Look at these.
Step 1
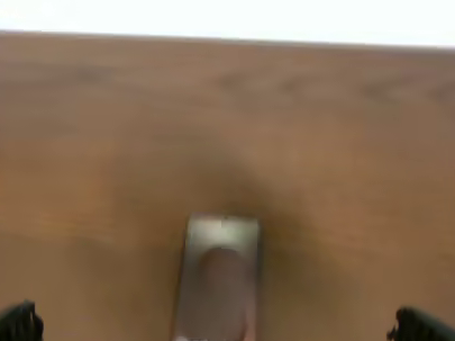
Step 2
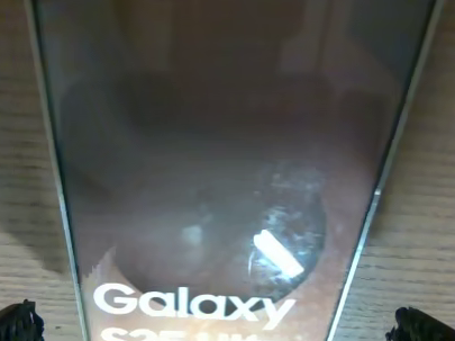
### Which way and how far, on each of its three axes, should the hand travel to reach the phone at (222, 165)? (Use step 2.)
Travel 0 millimetres to the right, 42 millimetres up and 8 millimetres forward.

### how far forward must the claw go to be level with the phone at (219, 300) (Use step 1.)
Roughly 198 millimetres ahead of the tips.

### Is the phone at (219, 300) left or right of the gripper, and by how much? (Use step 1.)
It's 4 millimetres to the left.

